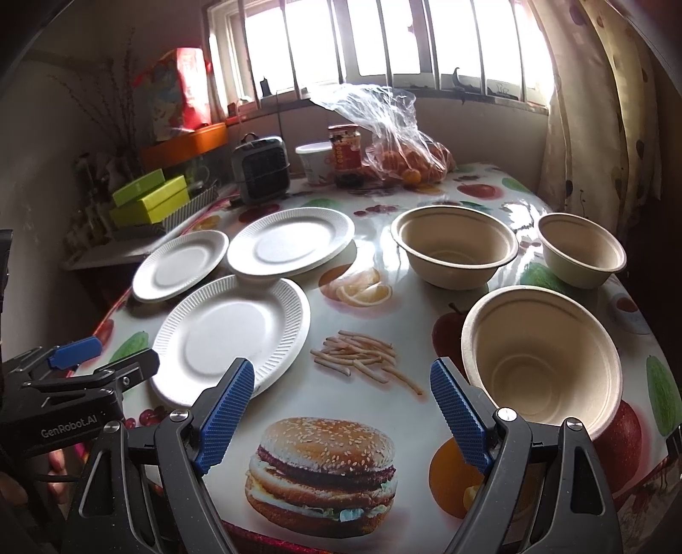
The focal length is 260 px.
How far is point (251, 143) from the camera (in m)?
0.446
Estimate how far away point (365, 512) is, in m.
0.109
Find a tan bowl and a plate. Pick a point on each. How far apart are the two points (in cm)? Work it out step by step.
Tan bowl: at (455, 247), depth ≈ 28.3 cm
Plate: at (287, 243), depth ≈ 34.7 cm
Difference across the image ≈ 20.6 cm
Depth difference = 34.7 - 28.3 = 6.4 cm
Distance = sqrt(difference across the image^2 + depth difference^2) = sqrt(20.6^2 + 6.4^2) = 21.6 cm
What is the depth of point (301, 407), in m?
0.173
